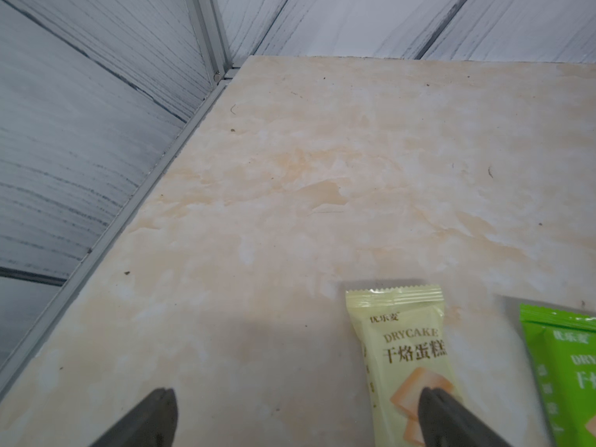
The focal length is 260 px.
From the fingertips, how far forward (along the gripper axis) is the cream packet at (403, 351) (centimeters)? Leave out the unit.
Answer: 3.4
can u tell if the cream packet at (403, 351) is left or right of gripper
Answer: right
